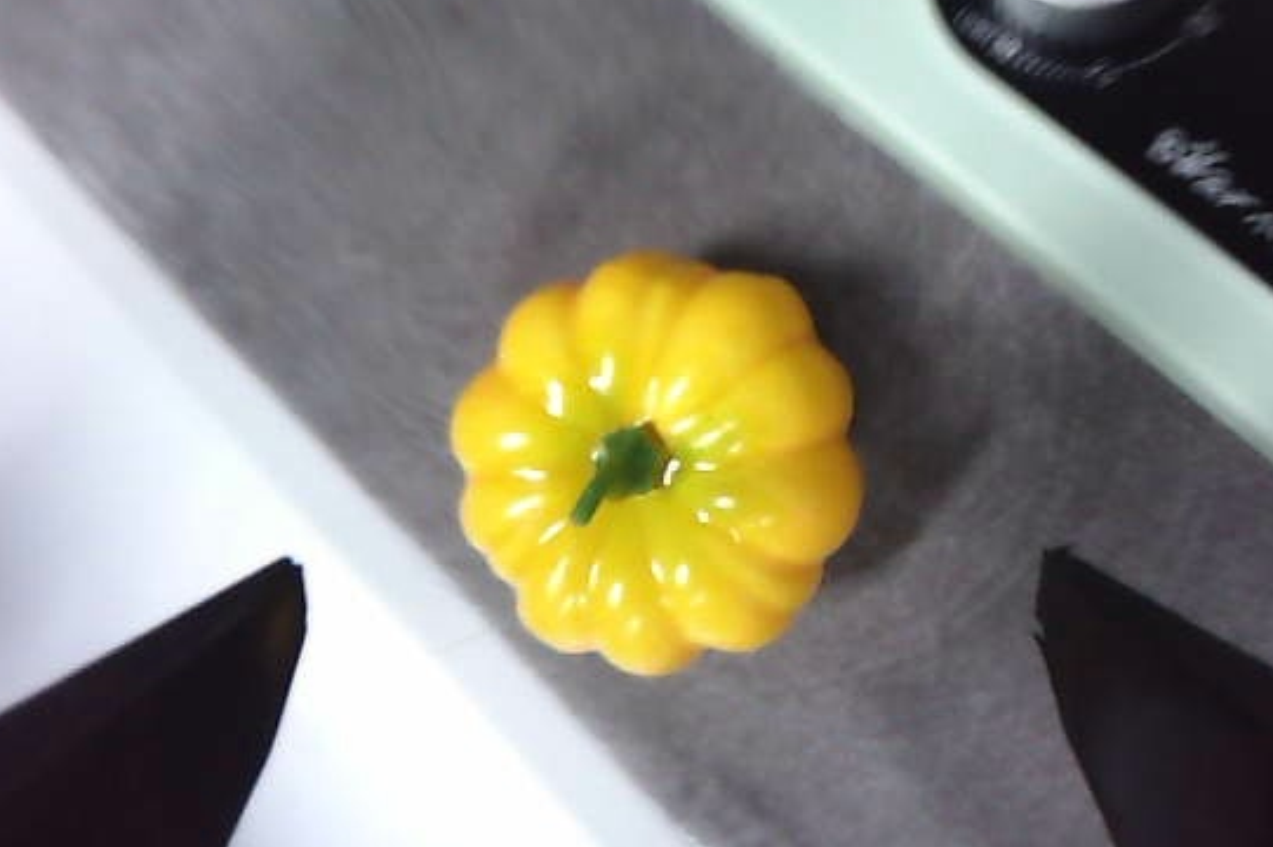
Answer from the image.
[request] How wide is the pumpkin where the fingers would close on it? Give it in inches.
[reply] ~2.9 in.
